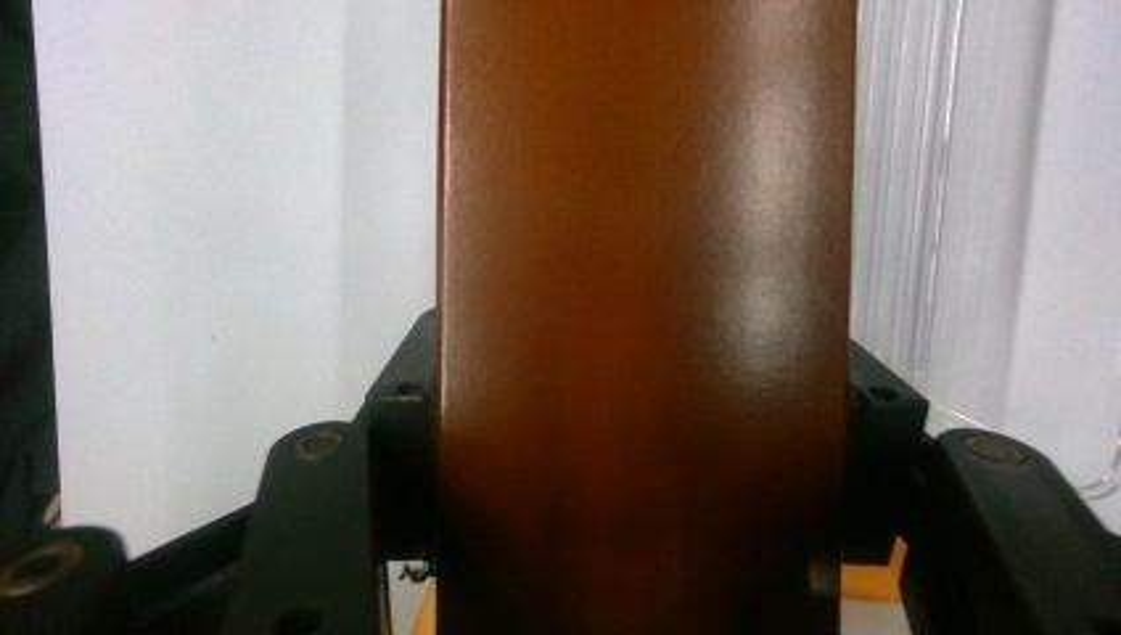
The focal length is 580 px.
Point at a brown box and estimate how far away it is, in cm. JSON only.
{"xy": [641, 302], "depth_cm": 7.0}
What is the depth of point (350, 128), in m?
0.202
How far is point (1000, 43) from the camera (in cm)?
19.9
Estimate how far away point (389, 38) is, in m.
0.198
